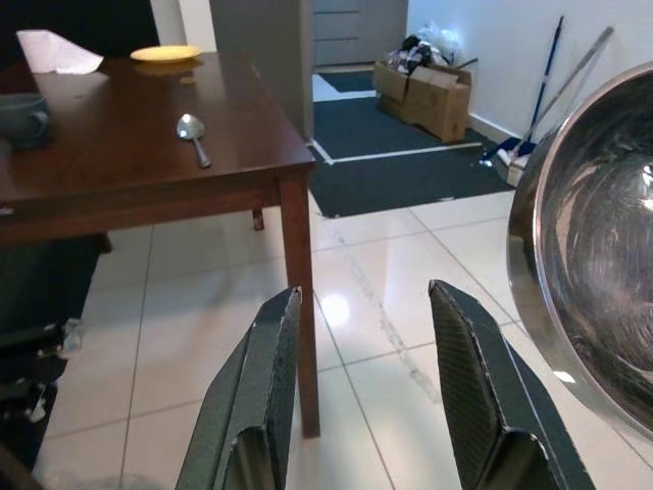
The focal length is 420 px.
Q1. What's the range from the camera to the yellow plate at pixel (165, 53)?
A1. Close to 48.2 inches.

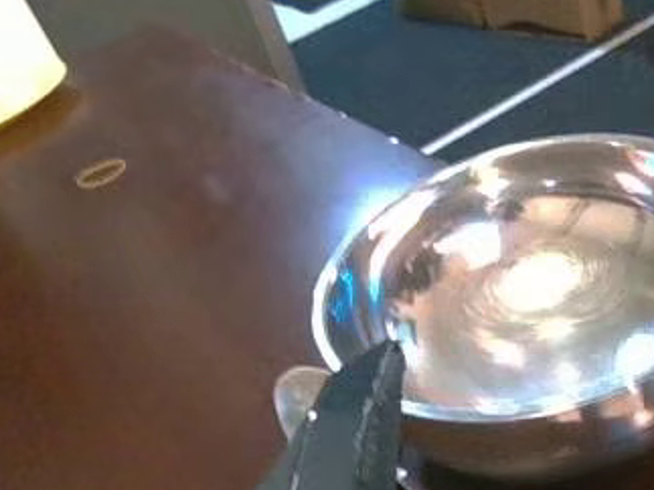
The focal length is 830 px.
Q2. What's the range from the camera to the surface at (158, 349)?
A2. Close to 18.2 inches.

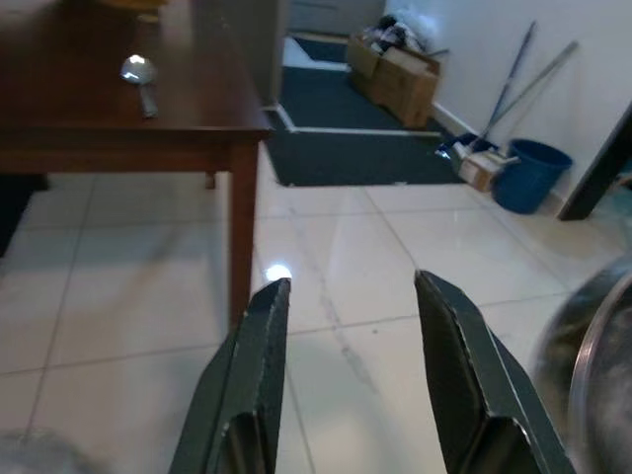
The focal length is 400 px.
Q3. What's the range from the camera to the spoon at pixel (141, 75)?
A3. Close to 22.5 inches.

